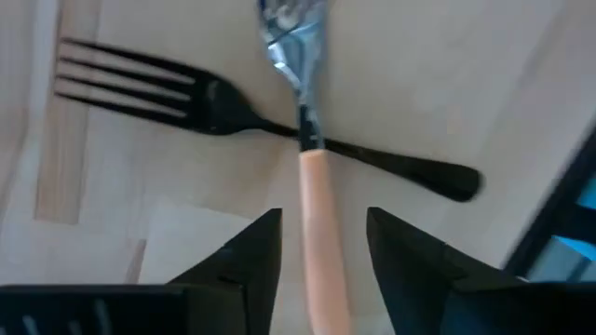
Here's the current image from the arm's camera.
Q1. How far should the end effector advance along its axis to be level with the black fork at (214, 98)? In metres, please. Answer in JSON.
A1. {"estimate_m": 0.023}

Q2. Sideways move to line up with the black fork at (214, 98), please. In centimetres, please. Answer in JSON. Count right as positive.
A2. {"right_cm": -4.3}

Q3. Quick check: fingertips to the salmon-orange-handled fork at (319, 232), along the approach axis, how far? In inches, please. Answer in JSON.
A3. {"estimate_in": 0.8}

